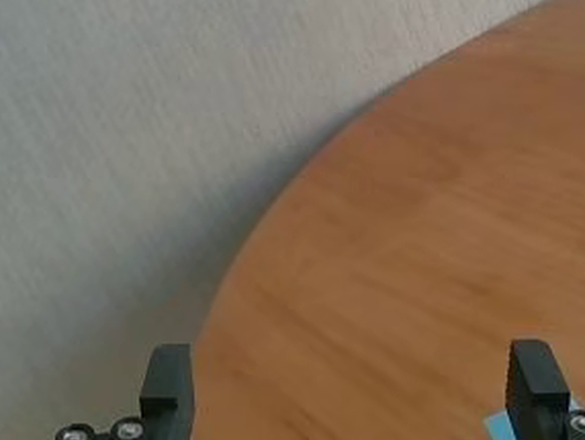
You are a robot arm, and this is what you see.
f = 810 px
Depth estimate for the spot at [158, 107], please.
[1] 23.7 centimetres [2] 34.5 centimetres [3] 73.1 centimetres [4] 50.2 centimetres
Answer: [4] 50.2 centimetres
How far from the camera would you say the spot at [289, 238] is?
[1] 10.3 centimetres [2] 45.7 centimetres [3] 96.3 centimetres [4] 21.7 centimetres
Answer: [2] 45.7 centimetres
If you measured from the camera, would the spot at [555, 338] or the spot at [109, 27] be closer?
[1] the spot at [555, 338] [2] the spot at [109, 27]
Answer: [1] the spot at [555, 338]
Of the two, the spot at [52, 172] and the spot at [393, 348], which one is farther back?
[1] the spot at [393, 348] [2] the spot at [52, 172]
Answer: [2] the spot at [52, 172]
Is the spot at [434, 398] in excess of 42 centimetres from the lens?
[1] Yes [2] No
Answer: [2] No
